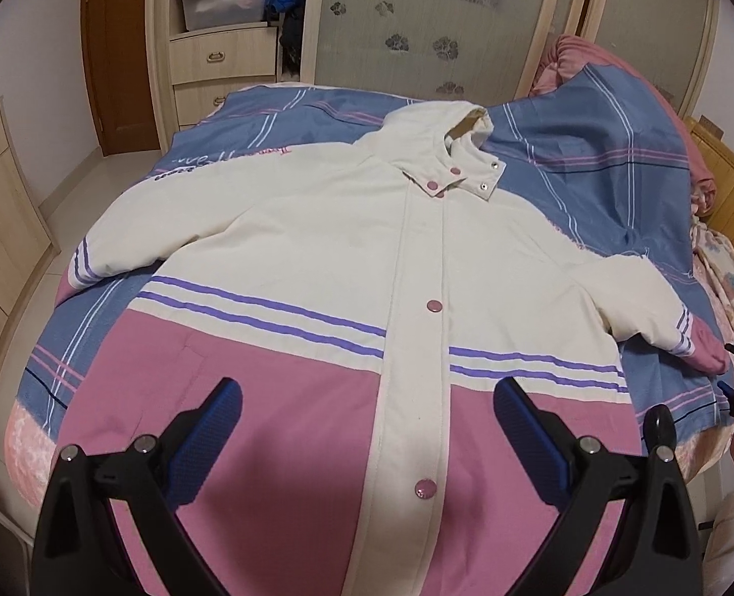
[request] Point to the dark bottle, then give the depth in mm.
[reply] dark bottle not visible
[request] Could you estimate how far the blue plaid bedcover near x=593, y=161 is from the camera (mm)?
[reply] ~552 millimeters
[request] I want to know how far the spot at x=423, y=265 is from the camera. Use mm.
[reply] ~316 millimeters
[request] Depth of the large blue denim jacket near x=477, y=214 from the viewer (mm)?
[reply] no large blue denim jacket in view
[request] Is the spot at x=580, y=247 more in the foreground than the spot at x=608, y=207?
[reply] yes
